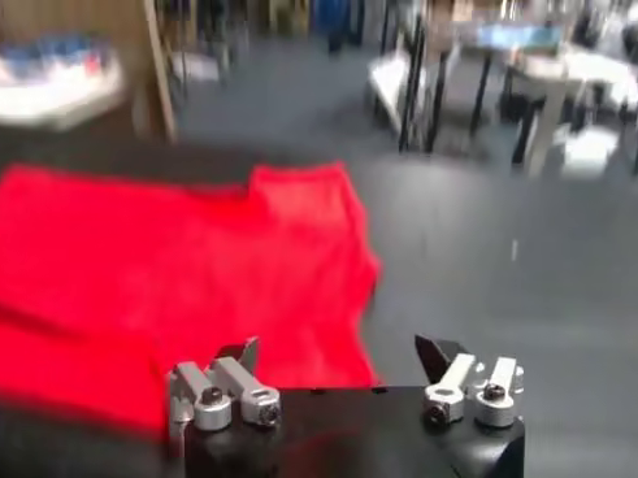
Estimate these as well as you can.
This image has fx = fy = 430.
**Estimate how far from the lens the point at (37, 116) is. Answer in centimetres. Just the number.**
102.5

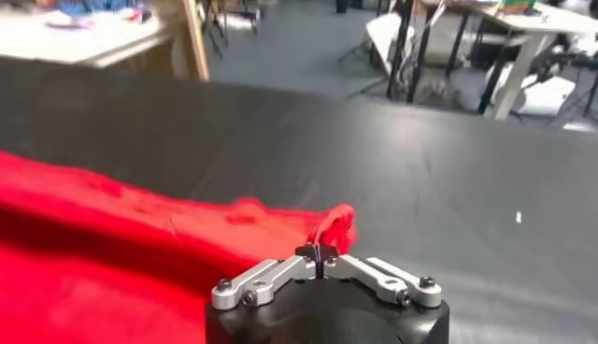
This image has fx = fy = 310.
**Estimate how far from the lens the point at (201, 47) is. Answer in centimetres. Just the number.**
108.0

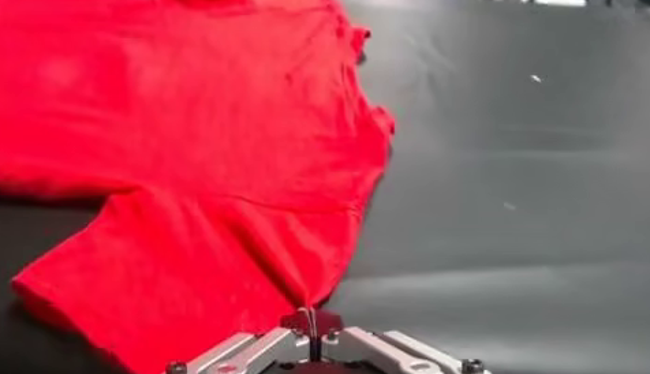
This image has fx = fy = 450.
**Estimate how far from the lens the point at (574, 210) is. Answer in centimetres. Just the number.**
32.5

